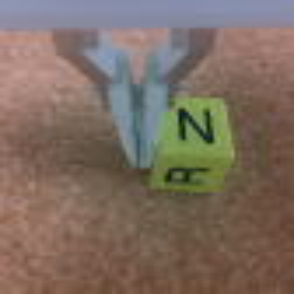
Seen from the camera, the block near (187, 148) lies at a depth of 17.6 centimetres.
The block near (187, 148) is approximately 3.6 centimetres in width.
